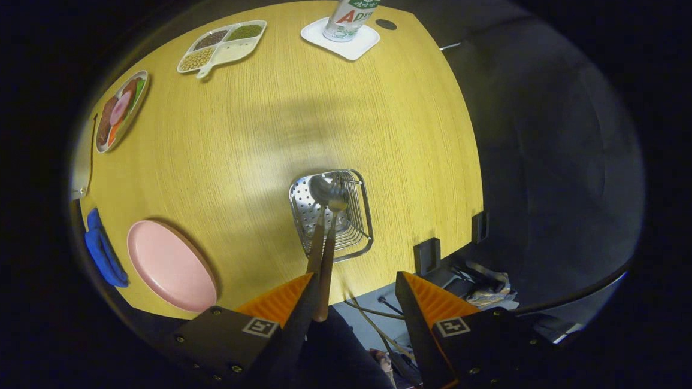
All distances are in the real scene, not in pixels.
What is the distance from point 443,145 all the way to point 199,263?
1.680 feet

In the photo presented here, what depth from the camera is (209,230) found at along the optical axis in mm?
249

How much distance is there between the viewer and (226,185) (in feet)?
0.832

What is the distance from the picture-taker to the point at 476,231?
40.8 cm

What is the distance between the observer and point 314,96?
0.279m

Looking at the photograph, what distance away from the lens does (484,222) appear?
0.413 meters

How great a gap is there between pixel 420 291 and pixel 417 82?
0.426 meters

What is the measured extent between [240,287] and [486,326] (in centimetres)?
34.8

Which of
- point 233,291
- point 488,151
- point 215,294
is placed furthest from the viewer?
point 488,151

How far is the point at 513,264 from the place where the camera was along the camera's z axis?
69.4cm

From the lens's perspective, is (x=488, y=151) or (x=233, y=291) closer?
(x=233, y=291)

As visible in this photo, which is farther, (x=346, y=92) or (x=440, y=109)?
(x=440, y=109)

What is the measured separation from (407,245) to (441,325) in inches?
12.29

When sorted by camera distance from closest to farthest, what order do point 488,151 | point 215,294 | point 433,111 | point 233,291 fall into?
point 215,294, point 233,291, point 433,111, point 488,151

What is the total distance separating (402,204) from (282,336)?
313 mm

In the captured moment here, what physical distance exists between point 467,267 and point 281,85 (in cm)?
153.3

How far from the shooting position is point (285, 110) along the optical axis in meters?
0.269

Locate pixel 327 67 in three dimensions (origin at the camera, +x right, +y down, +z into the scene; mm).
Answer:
(-38, -260, 279)

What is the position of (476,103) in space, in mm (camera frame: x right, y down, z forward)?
(499, -420, 563)

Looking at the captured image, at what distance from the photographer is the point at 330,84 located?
0.284 metres

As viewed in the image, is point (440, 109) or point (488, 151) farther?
point (488, 151)

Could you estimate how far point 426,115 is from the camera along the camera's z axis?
343 mm

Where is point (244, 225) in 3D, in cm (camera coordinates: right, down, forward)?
(-15.5, 5.2, 26.6)
